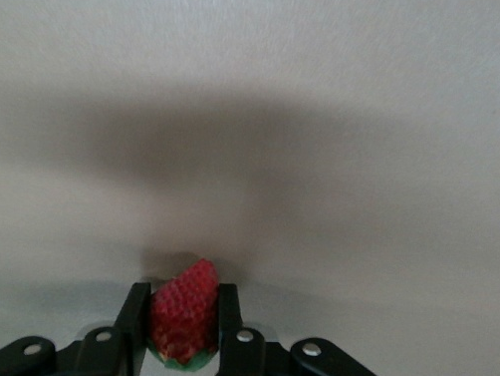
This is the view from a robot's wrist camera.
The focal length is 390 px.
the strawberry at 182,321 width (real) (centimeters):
2.4
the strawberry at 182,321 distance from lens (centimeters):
13.3
